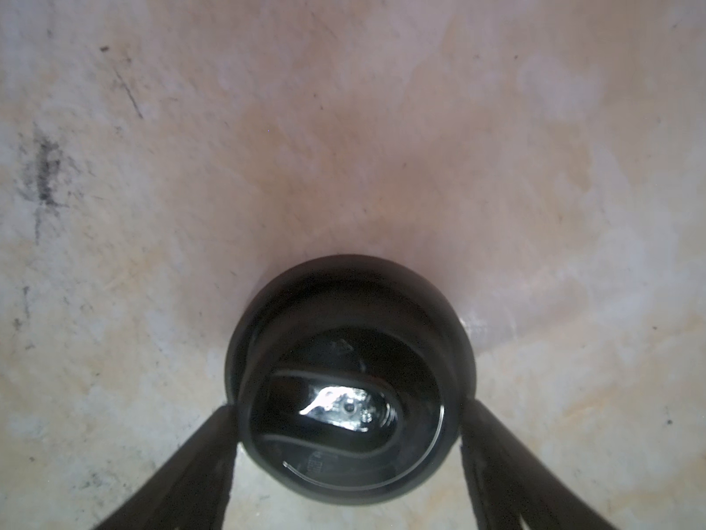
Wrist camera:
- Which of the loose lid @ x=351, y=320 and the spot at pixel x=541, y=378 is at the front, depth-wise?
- The loose lid @ x=351, y=320
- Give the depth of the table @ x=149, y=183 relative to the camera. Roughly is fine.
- Roughly 0.10 m
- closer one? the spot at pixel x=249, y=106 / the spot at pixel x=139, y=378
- The spot at pixel x=249, y=106
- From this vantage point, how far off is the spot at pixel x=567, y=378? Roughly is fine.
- Roughly 0.12 m
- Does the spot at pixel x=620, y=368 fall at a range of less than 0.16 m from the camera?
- Yes
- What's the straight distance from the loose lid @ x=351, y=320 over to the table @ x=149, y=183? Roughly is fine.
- Roughly 0.08 m
